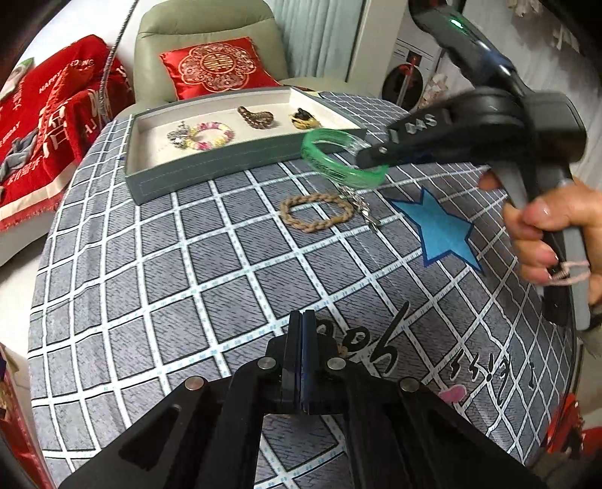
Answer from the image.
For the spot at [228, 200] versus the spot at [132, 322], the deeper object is the spot at [228, 200].
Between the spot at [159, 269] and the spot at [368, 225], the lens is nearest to the spot at [159, 269].
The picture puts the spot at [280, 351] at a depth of 9 centimeters.
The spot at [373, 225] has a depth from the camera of 21 centimeters.
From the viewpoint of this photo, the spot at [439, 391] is 12 centimeters away.
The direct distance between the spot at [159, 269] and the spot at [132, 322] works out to 5 centimeters.
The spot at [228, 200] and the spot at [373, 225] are 14 centimeters apart.
